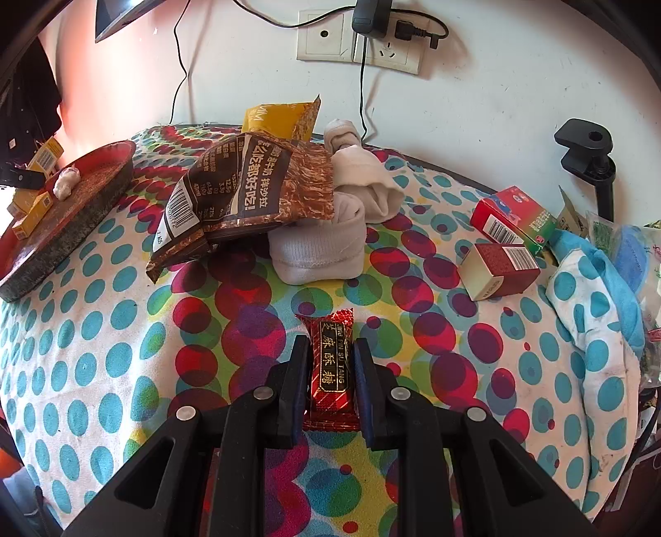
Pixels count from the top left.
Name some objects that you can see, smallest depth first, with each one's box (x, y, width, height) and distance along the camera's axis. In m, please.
1. brown snack bag: [146, 132, 188, 151]; 0.117 m
2. dark red small box: [458, 243, 82, 58]; 0.137 m
3. white rolled sock: [268, 192, 98, 93]; 0.137 m
4. white rolled sock: [331, 145, 74, 78]; 0.169 m
5. red green box: [471, 186, 85, 69]; 0.183 m
6. yellow snack bag: [242, 95, 79, 47]; 0.204 m
7. white rolled sock: [323, 119, 38, 35]; 0.243 m

